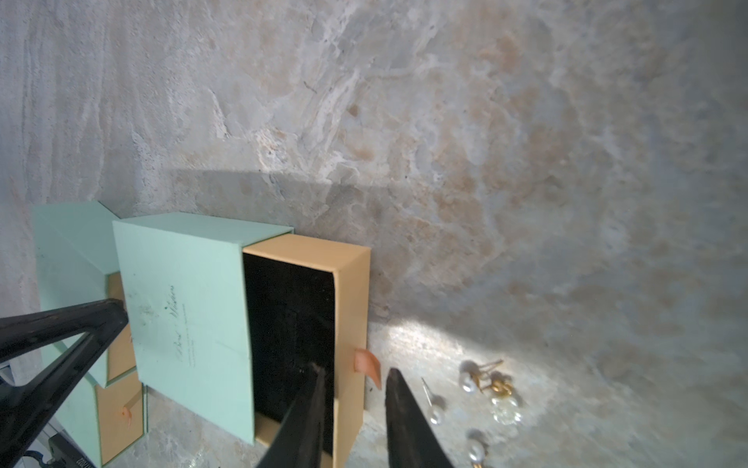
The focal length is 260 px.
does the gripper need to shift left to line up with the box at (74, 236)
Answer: yes
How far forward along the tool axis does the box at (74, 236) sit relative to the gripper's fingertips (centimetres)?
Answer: 9 cm
